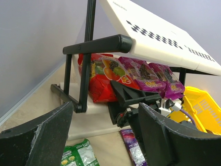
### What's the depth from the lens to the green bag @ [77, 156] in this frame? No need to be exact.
44 cm

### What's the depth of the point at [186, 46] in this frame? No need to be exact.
40 cm

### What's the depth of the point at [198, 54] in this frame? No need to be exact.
42 cm

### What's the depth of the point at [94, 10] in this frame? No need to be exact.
32 cm

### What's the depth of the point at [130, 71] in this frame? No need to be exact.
43 cm

